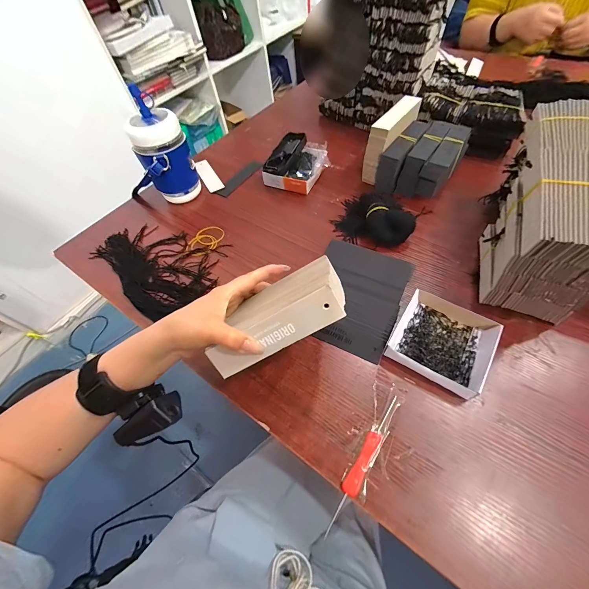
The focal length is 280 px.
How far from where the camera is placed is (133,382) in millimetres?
265

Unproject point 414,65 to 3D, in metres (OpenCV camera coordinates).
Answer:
(0.227, -0.434, 0.521)

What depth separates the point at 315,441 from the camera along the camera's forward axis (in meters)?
0.30

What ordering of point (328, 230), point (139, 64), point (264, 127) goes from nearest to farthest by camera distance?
1. point (328, 230)
2. point (264, 127)
3. point (139, 64)

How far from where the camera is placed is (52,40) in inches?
36.32

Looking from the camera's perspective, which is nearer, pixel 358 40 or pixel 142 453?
pixel 358 40

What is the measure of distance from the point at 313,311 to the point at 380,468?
185mm

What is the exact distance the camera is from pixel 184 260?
46.3 cm

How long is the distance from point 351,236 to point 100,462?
3.326 feet

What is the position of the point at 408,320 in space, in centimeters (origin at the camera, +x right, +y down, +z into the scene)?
(15.2, 3.4, 36.7)

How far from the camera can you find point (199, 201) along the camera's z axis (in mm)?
568

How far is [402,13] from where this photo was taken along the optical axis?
0.49 meters

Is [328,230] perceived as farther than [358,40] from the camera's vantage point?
No

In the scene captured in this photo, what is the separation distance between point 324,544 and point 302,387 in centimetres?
24.8

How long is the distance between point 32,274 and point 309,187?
118.6 centimetres

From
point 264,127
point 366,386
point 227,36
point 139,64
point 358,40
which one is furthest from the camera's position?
point 227,36

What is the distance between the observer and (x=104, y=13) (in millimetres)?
1161

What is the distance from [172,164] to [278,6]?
2.07 m

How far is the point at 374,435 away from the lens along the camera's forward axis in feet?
0.97

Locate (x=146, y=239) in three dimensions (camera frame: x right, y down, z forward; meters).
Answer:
(-0.274, -0.103, 0.511)

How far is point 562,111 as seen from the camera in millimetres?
367

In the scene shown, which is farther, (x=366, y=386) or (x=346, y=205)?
(x=346, y=205)

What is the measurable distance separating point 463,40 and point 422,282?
1.17m
